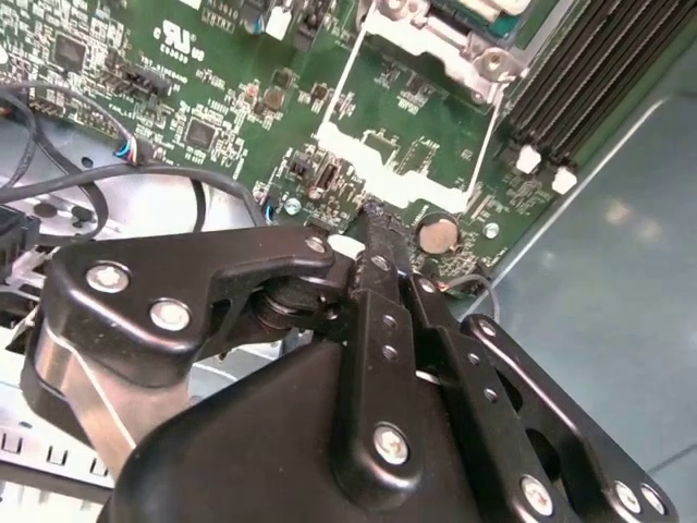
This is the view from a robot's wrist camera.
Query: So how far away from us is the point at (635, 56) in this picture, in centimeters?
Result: Roughly 17.3 centimeters.
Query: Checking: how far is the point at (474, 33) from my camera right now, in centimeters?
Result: I'd estimate 16.6 centimeters.
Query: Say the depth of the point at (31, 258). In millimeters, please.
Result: I'd say 201 millimeters.
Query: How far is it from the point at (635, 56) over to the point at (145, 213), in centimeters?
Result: About 23.9 centimeters, straight-line.
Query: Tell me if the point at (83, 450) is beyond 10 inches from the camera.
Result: No
